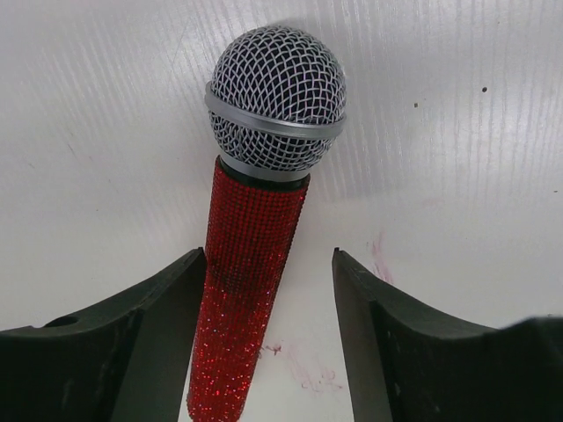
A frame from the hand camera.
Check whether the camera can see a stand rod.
No
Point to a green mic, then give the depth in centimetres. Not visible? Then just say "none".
none
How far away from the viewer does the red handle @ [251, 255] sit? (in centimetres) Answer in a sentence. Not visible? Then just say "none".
The scene depth at the red handle @ [251, 255] is 14.1 cm.
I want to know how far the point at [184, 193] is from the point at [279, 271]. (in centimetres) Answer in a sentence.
Measured in 3D, the distance from the point at [184, 193] to the point at [279, 271] is 6.6 cm.
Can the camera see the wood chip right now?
No
